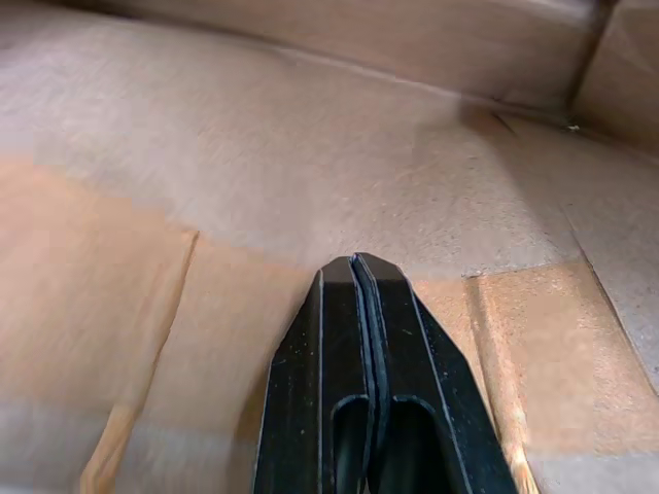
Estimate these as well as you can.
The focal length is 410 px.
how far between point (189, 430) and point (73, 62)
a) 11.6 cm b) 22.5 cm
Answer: a
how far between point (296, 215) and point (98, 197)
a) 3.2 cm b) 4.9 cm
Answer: b
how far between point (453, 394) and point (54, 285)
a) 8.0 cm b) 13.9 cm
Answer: a
